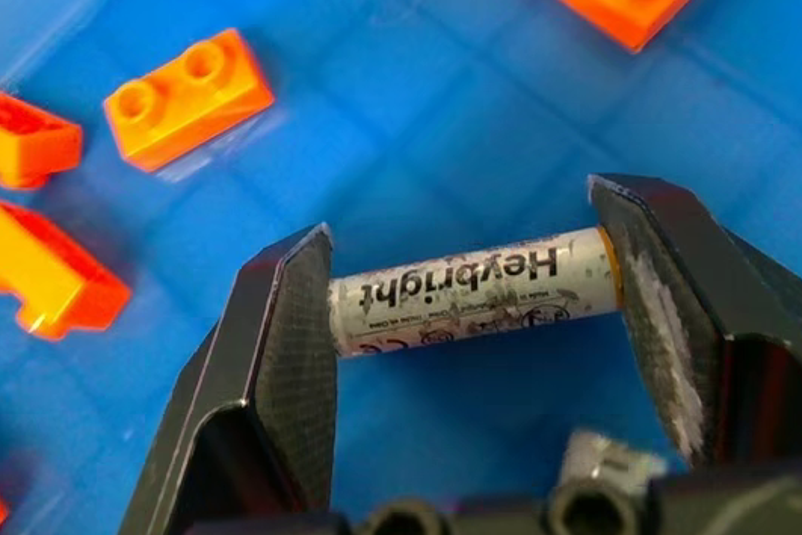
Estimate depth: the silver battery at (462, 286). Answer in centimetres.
9.6 cm
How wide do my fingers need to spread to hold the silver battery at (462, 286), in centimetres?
1.3 cm
